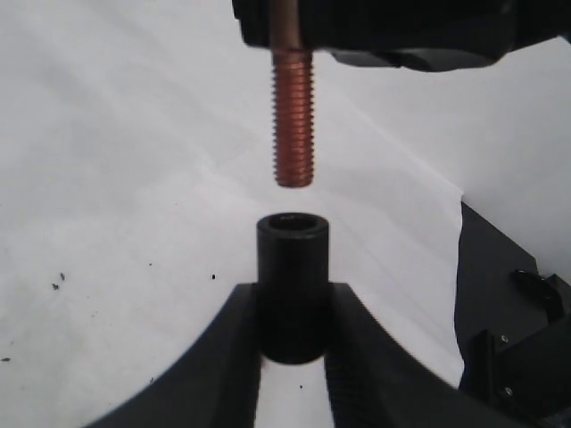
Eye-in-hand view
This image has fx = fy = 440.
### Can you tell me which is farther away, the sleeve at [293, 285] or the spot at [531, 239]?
The spot at [531, 239].

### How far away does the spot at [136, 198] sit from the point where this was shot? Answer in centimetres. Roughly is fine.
Looks like 35 centimetres.

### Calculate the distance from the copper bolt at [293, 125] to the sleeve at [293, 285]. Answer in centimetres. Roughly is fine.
Around 4 centimetres, point to point.

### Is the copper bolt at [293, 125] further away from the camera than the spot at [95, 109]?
no

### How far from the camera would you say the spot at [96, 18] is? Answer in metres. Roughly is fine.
0.49 metres.

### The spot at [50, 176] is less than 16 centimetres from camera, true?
no

